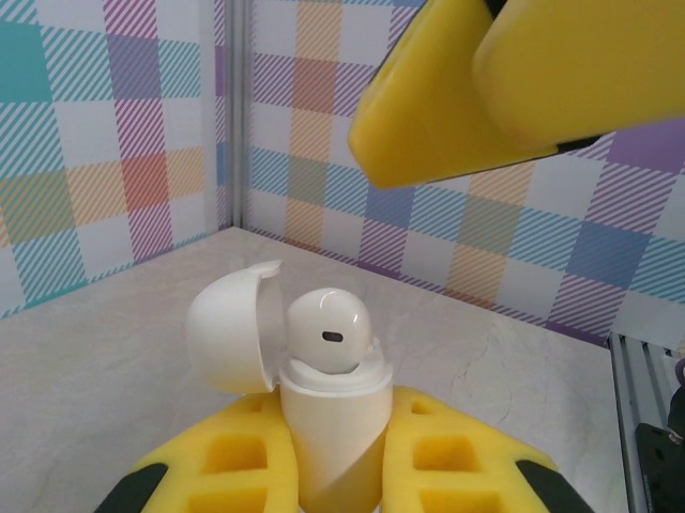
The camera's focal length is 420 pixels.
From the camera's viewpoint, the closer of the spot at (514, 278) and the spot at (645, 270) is the spot at (645, 270).
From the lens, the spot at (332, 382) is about 66 mm away.
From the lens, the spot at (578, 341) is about 619 mm away.
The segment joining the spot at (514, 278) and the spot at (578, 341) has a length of 136 mm.
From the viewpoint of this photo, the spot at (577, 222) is 628 mm away.
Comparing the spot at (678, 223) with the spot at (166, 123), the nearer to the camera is the spot at (678, 223).
